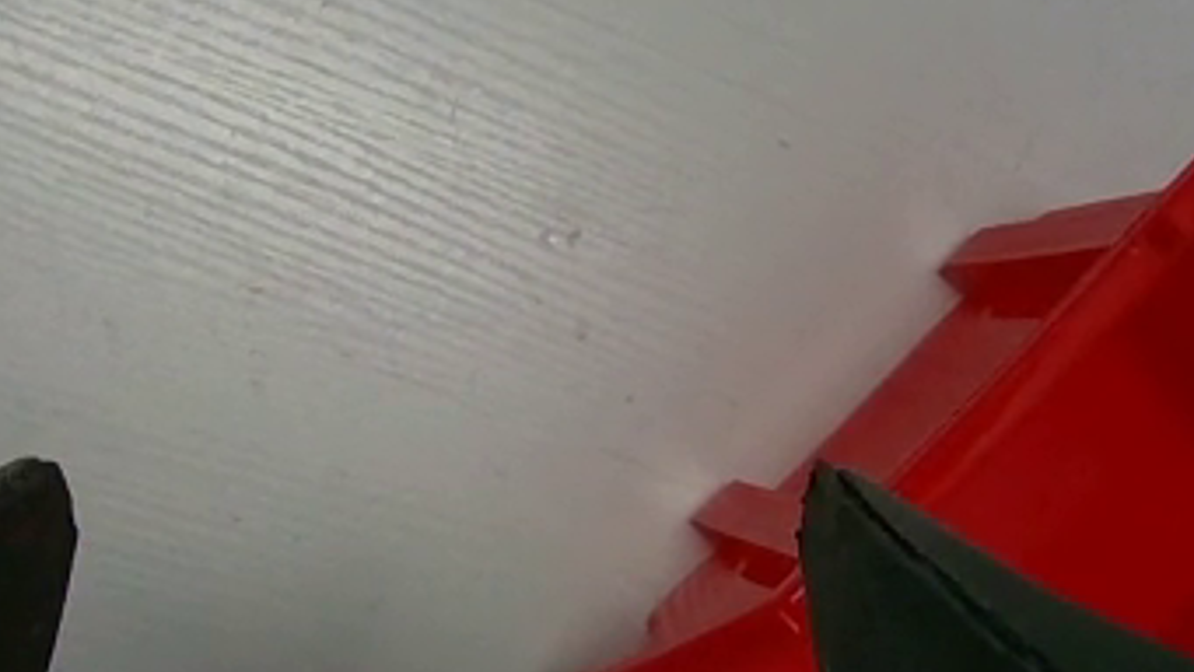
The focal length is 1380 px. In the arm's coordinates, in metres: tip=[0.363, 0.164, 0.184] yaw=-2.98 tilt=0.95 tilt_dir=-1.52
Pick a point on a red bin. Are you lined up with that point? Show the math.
Red bin: at (1178, 400)
Going straight down, the gripper lands at: (345, 452)
Offset right in the image ≈ 0.210 m
Offset up in the image ≈ 0.013 m
Image right, in the arm's axes = (cos(yaw), sin(yaw)) = (cos(-2.98), sin(-2.98)) = (-0.987, -0.161)
Image up, in the arm's axes = (-sin(yaw), cos(yaw)) = (0.161, -0.987)
Move = offset right × image right + offset up × image up = 0.210 × (-0.987, -0.161) + 0.013 × (0.161, -0.987) = (-0.205, -0.047) m
Target = tip + move = (0.363, 0.164) + (-0.205, -0.047) = (0.158, 0.117) m
Distance to move = √((-0.205)² + (-0.047)²) = 0.210 m
Lined up (within 0.02 m)? 0.210 ≥ 0.02, so no
